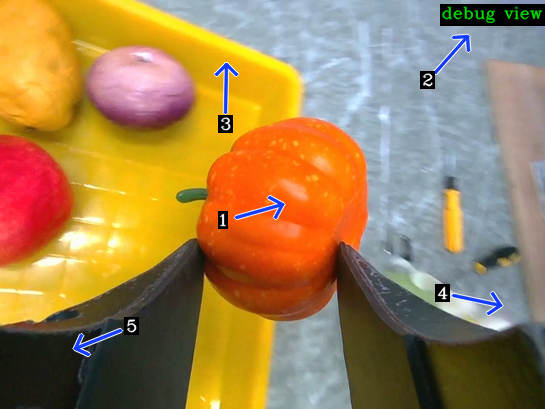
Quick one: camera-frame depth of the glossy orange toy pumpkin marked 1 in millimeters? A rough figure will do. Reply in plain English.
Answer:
In this image, the depth of the glossy orange toy pumpkin marked 1 is roughly 122 millimeters.
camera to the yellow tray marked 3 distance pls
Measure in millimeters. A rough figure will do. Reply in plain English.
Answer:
Along the camera's viewing axis, the yellow tray marked 3 is 312 millimeters out.
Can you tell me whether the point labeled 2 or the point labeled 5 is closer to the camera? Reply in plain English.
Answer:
The nearer to the camera, of the point labeled 2 and the point labeled 5, is the point labeled 5.
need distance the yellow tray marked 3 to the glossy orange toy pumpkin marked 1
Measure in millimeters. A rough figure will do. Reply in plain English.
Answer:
The distance from the yellow tray marked 3 to the glossy orange toy pumpkin marked 1 is 227 millimeters.
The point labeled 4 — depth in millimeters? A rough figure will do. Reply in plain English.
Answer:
As far as I can tell, the point labeled 4 is 508 millimeters from the camera.
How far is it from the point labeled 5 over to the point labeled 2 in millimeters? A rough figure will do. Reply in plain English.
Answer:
Measured point to point, the point labeled 5 and the point labeled 2 are 673 millimeters apart.
